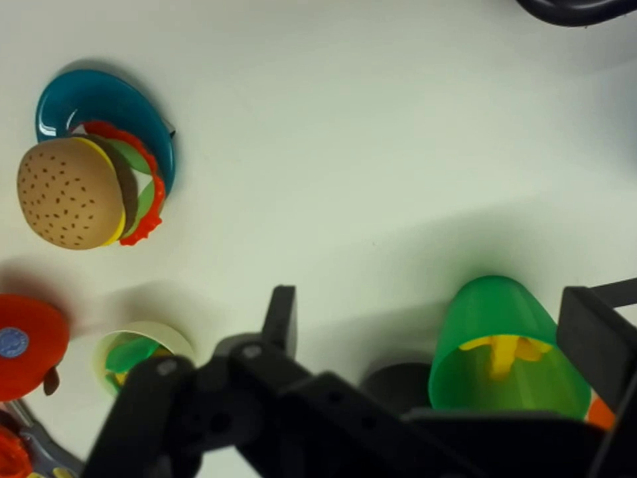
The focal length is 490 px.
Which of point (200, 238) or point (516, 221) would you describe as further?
point (200, 238)

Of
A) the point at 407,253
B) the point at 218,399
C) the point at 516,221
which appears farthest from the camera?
the point at 407,253

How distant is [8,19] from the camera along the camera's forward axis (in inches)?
12.06

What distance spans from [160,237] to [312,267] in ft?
0.366

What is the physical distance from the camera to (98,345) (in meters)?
0.362

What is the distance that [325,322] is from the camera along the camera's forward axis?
348 mm

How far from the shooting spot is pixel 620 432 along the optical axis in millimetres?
77

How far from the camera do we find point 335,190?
0.303m

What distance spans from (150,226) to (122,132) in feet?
0.195

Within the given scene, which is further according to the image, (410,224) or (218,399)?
(410,224)

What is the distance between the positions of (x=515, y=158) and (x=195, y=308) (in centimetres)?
24.7

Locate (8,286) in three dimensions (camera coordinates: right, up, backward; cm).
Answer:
(-25.5, -3.9, -40.8)

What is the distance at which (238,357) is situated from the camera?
0.366ft

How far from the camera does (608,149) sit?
0.255m

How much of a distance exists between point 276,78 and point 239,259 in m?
0.127

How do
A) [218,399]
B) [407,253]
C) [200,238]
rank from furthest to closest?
[200,238] → [407,253] → [218,399]

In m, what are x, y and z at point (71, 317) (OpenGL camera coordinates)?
(-0.202, -0.065, -0.406)

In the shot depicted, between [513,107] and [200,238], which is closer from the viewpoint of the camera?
[513,107]

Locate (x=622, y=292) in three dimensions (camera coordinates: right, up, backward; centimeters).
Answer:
(18.2, -3.2, -28.7)

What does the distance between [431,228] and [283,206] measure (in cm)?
9.6

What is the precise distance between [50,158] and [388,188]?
0.623 feet

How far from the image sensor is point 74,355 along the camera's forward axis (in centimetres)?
42.6

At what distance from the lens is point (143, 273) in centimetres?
36.8
